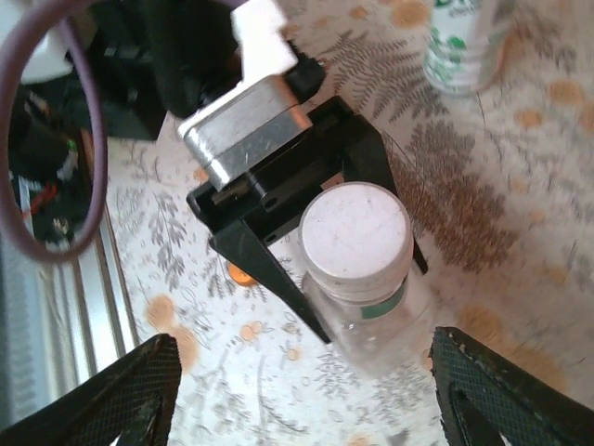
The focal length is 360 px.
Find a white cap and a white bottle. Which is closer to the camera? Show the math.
White cap: pixel (355, 234), depth ≈ 12.2 cm
White bottle: pixel (469, 28), depth ≈ 26.7 cm
Depths: 12.2 < 26.7
Closer: white cap
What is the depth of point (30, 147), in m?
0.360
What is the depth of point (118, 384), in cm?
6.6
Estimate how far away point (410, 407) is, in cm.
25.1
